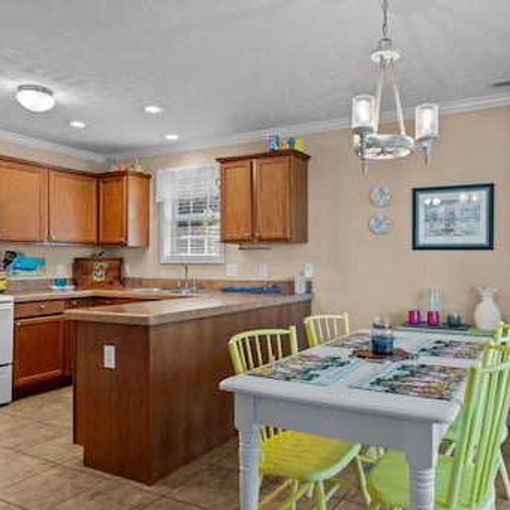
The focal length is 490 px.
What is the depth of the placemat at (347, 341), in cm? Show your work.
Edges: (323, 343), (370, 341)
True size ≈ 25.8 cm
Apparent size = √((370 - 323)² + (343 - 341)²) = 47 px
Depth = focal length · true size / apparent size = 490 · 25.8 / 47 = 269.0 cm
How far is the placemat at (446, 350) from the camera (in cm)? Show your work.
Edges: (420, 346), (482, 351)
True size ≈ 31.7 cm
Apparent size = √((482 - 420)² + (351 - 346)²) = 62 px
Depth = focal length · true size / apparent size = 490 · 31.7 / 62 = 250.5 cm
